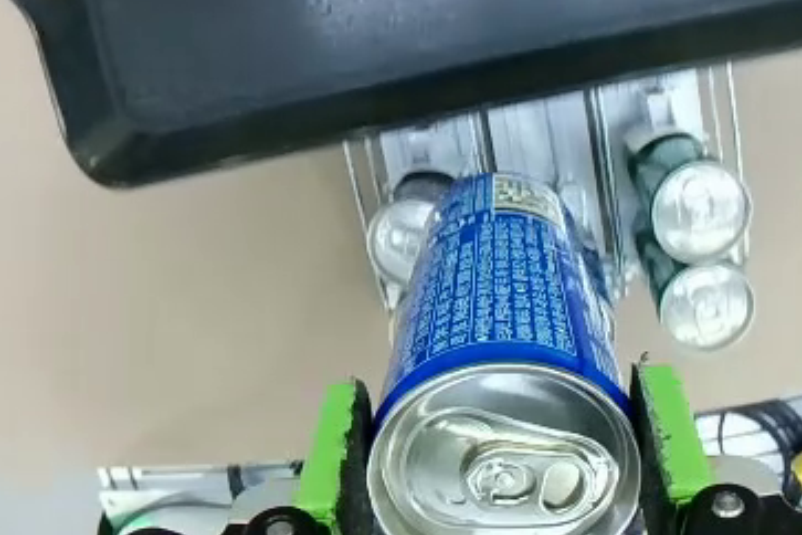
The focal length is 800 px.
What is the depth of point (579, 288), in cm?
17.2
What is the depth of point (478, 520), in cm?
13.1
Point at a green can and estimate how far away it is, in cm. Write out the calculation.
Location: (703, 301)
Edge pixels: (668, 333), (699, 264)
Apparent size = √((699 − 668)² + (333 − 264)²) = 76 px
True size ≈ 4.0 cm
Distance from the camera = focal length × true size ÷ apparent size = 800 × 4.0 ÷ 76 = 42.1 cm
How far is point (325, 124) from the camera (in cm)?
35.4
